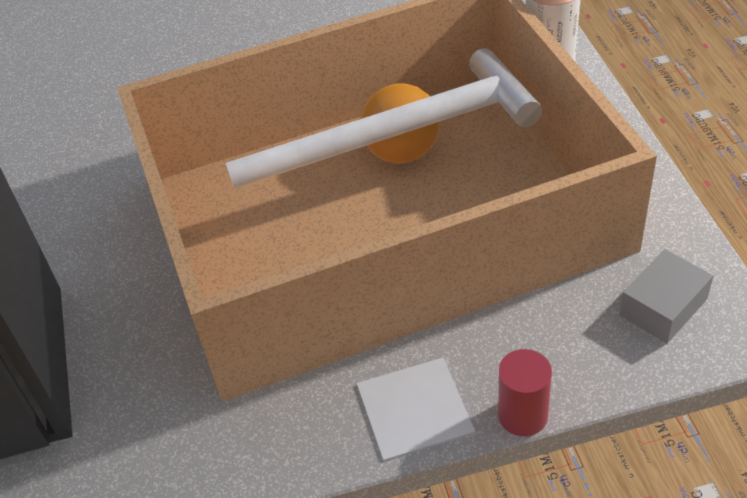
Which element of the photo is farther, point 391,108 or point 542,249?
point 391,108

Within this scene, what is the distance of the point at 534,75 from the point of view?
992 mm

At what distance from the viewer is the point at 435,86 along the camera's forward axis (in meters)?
1.082

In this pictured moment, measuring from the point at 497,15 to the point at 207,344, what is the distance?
476 mm

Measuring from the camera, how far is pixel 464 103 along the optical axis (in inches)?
37.22

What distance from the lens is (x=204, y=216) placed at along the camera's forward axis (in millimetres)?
992

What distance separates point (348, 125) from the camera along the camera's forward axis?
93.3 centimetres

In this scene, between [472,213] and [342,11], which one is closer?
[472,213]

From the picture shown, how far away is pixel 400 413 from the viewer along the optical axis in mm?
822

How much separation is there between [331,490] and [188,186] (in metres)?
0.382

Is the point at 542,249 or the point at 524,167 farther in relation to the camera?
the point at 524,167

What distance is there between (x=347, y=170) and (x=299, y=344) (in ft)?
0.813

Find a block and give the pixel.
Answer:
(665, 296)

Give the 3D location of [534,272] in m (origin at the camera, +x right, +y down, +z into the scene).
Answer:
(0.141, 0.021, 0.881)

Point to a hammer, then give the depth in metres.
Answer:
(396, 122), 0.935 metres

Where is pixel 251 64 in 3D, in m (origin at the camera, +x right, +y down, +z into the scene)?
(-0.119, -0.180, 0.975)

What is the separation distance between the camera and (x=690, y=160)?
2031 millimetres

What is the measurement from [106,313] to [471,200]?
1.187 ft

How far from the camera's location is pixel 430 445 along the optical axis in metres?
0.800
